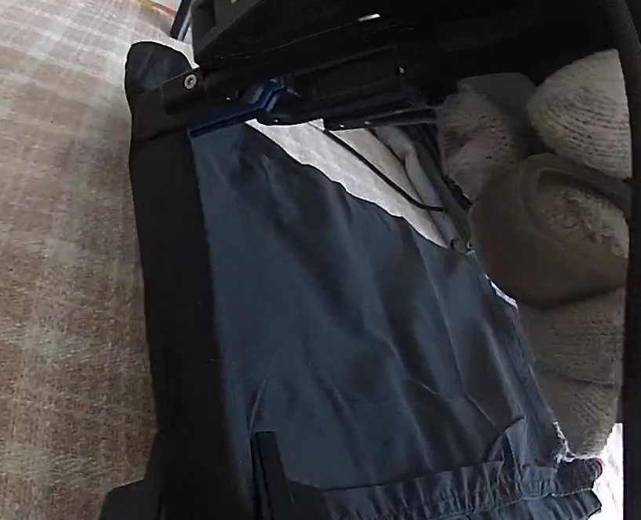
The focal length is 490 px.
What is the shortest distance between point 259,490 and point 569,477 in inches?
9.50

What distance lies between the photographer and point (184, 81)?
154mm

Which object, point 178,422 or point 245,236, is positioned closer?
point 178,422

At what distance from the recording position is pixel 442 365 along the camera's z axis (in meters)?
0.246

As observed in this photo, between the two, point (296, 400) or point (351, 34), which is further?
point (296, 400)

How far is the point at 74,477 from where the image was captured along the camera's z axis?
107 millimetres

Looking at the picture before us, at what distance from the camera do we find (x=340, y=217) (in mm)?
273

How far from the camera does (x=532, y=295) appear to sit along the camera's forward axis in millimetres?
97

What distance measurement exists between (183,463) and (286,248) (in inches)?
5.45

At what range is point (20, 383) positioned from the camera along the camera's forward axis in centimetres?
11.7

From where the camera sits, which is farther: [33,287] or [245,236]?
[245,236]

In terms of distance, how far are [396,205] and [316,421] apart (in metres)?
0.297

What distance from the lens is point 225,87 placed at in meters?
0.147

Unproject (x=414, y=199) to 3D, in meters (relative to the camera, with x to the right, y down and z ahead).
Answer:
(0.094, -0.060, 0.472)

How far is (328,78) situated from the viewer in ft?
0.474

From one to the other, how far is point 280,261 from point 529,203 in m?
0.141

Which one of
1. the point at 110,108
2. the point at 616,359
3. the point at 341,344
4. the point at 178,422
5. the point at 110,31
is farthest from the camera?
the point at 110,31

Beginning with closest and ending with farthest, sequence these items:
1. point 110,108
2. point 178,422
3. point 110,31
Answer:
point 178,422 → point 110,108 → point 110,31

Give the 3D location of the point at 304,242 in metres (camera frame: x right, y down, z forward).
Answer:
(-0.008, -0.009, 0.242)

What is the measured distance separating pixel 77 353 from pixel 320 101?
117mm

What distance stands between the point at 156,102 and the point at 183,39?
27.9 centimetres

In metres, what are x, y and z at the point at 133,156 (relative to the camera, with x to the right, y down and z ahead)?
(-0.069, -0.041, 0.171)

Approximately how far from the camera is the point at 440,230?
459mm
